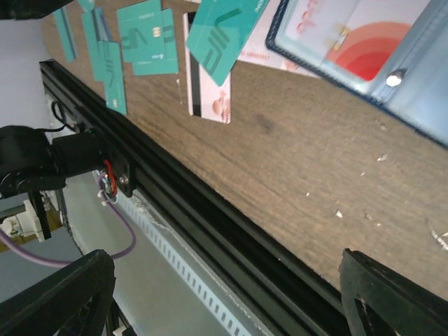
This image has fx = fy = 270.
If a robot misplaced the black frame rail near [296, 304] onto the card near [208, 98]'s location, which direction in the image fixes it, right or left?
right
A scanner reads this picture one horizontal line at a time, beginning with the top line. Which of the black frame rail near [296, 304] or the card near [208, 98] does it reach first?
the card
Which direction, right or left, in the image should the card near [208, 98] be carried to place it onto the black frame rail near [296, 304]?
right
